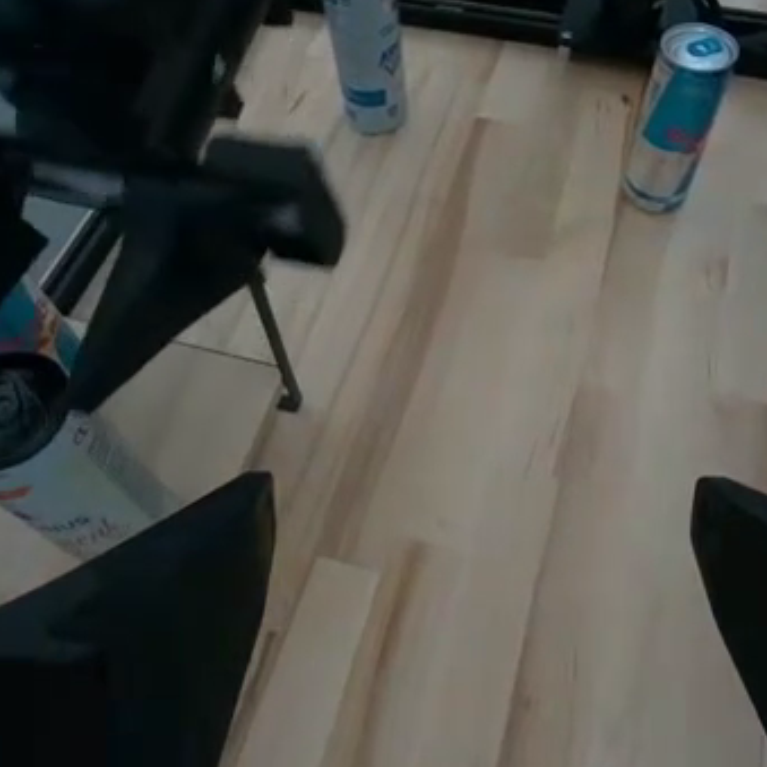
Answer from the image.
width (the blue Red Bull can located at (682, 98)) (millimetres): 49
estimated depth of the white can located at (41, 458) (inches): 11.0
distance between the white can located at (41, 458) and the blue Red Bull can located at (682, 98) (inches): 18.1
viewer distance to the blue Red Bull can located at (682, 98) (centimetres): 51.2
